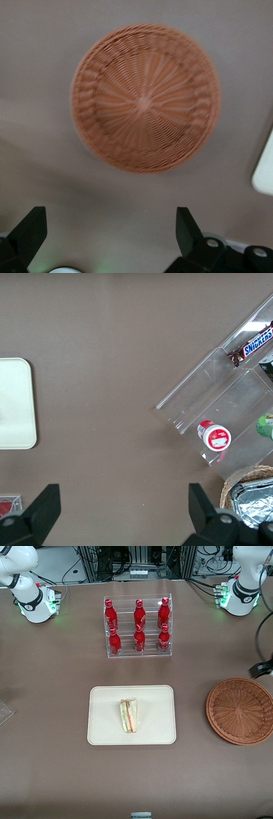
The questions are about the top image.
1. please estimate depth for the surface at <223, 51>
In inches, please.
17.6 in
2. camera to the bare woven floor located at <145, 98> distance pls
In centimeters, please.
47.5 cm
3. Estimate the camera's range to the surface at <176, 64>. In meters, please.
0.451 m
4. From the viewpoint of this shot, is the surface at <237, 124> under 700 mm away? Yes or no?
yes
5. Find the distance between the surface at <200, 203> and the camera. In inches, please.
21.2 in
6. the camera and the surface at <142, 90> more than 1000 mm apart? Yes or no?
no
